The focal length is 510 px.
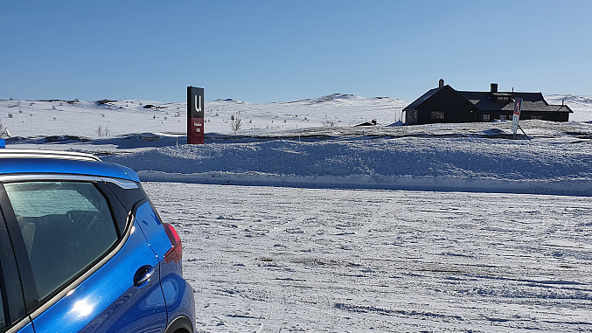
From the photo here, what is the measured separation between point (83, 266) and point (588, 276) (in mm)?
6392

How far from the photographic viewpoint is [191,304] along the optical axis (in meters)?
3.32

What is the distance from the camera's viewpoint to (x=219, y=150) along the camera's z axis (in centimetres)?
2053

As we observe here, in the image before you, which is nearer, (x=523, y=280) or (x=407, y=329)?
(x=407, y=329)

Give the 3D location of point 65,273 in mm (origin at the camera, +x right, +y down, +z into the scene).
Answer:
(-1052, 485, 2340)

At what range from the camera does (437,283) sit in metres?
6.42

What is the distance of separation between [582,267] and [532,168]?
33.7 feet

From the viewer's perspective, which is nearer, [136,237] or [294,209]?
[136,237]

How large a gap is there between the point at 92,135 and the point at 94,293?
122ft

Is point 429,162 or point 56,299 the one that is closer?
point 56,299

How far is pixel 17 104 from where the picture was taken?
2969 inches

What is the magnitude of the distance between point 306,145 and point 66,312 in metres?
18.5

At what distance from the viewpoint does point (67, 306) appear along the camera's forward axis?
7.12ft

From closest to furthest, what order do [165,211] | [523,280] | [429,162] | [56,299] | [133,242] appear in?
[56,299], [133,242], [523,280], [165,211], [429,162]

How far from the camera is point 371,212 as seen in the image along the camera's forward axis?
11.2m

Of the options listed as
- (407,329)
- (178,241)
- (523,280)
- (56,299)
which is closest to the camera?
(56,299)

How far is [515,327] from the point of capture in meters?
5.07

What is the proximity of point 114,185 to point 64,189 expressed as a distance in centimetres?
45

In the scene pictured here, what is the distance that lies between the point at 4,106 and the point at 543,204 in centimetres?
7724

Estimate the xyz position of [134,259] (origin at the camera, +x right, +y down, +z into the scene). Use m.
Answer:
(-0.88, 0.50, 2.80)

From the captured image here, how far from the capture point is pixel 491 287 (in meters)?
6.27

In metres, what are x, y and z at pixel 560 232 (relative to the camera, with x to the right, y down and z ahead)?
(4.71, 1.16, 9.21)

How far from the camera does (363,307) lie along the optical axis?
5.65 m
